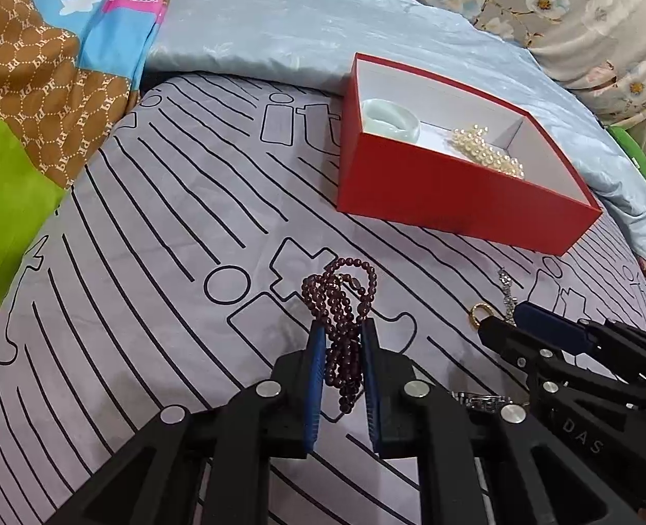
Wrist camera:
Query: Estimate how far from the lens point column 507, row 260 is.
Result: 0.225 meters
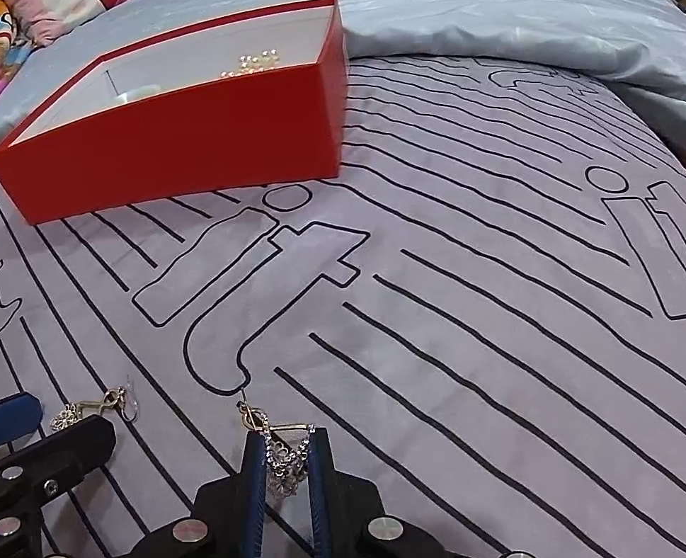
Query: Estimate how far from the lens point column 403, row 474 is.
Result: 0.125 meters
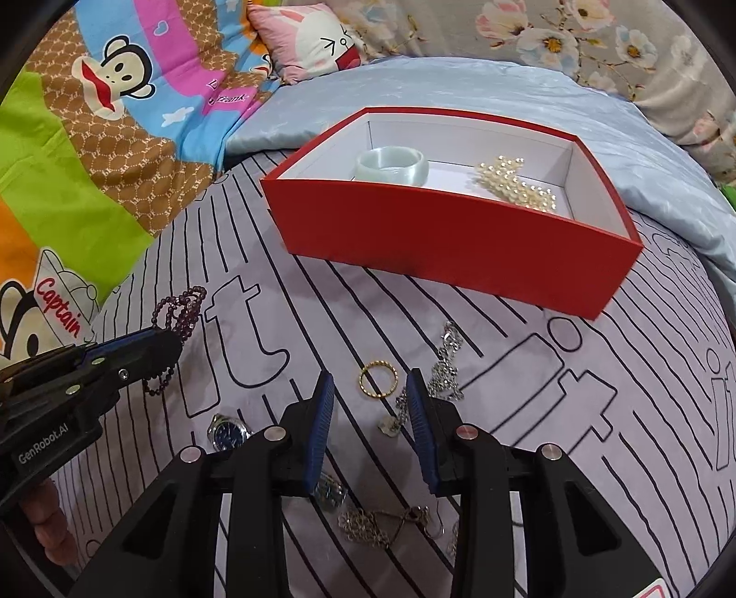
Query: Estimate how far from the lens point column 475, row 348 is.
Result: 0.145 meters
